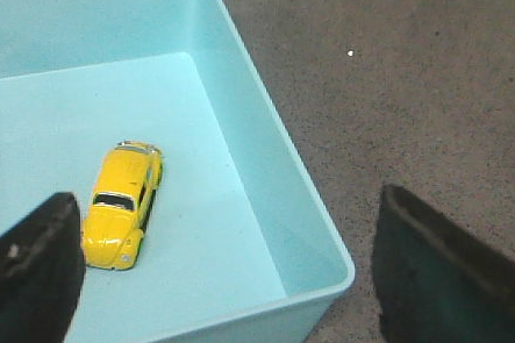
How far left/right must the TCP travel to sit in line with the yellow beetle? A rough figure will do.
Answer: 3 inches left
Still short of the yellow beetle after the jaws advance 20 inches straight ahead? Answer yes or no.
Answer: no
